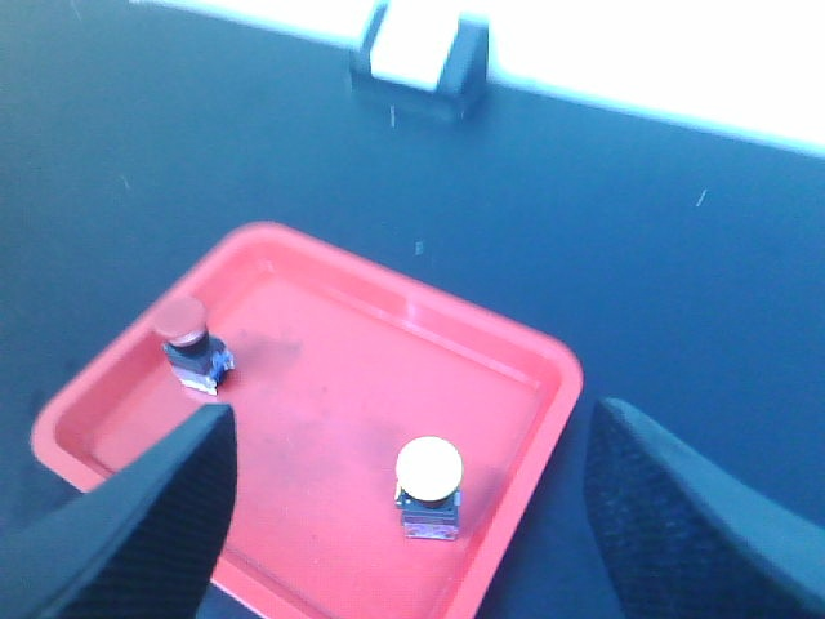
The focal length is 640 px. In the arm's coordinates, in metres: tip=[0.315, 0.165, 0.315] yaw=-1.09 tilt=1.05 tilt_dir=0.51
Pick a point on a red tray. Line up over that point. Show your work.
Red tray: pixel (359, 360)
Spot straight below the gripper: below the image
Offset right in the image ≈ -0.054 m
Offset up in the image ≈ 0.229 m
Image right, in the arm's axes = (cos(yaw), sin(yaw)) = (cos(-1.09), sin(-1.09)) = (0.462, -0.887)
Image up, in the arm's axes = (-sin(yaw), cos(yaw)) = (0.887, 0.462)
Move = offset right × image right + offset up × image up = -0.054 × (0.462, -0.887) + 0.229 × (0.887, 0.462) = (0.178, 0.154) m
Target = tip + move = (0.315, 0.165) + (0.178, 0.154) = (0.493, 0.319) m
Distance to move = √(0.178² + 0.154²) = 0.235 m
Lined up before moving (within 0.02 m)? 0.235 ≥ 0.02, so no
